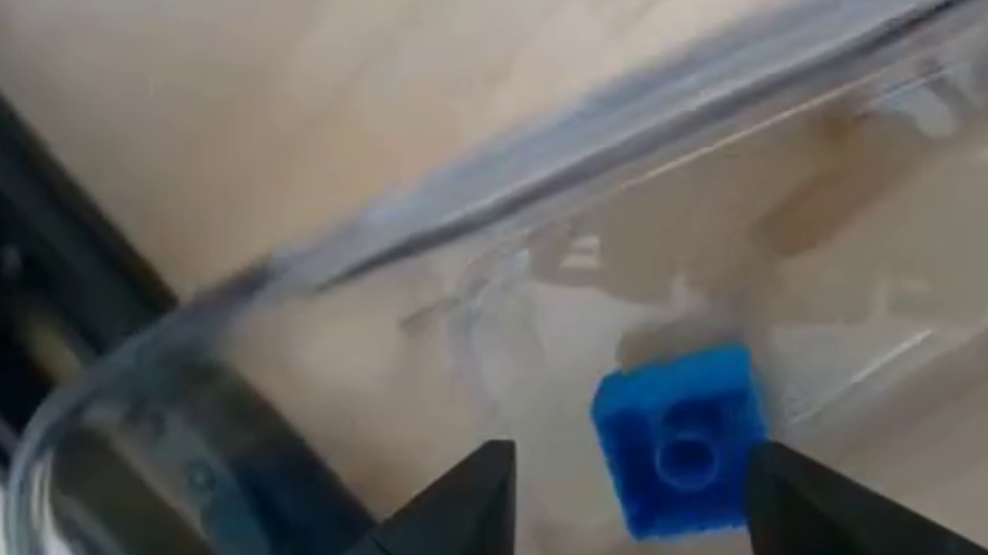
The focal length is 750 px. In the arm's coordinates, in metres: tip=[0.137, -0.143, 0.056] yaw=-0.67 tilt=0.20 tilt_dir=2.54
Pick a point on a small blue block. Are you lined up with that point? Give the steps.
Small blue block: pixel (678, 420)
Going straight down, the gripper lands at: (657, 330)
Offset right in the image ~ 0.007 m
Offset up in the image ~ -0.009 m
Image right, in the arm's axes = (cos(yaw), sin(yaw)) = (cos(-0.67), sin(-0.67)) = (0.784, -0.621)
Image up, in the arm's axes = (-sin(yaw), cos(yaw)) = (0.621, 0.784)
Move = offset right * image right + offset up * image up = 0.007 * (0.784, -0.621) + (-0.009) * (0.621, 0.784) = (0.000, -0.011) m
New position = tip + move = (0.137, -0.143) + (0.000, -0.011) = (0.137, -0.154) m
Distance to move = sqrt(0.000**2 + (-0.011)**2) = 0.011 m
Lined up (within 0.02 m)? 0.011 < 0.02, so yes
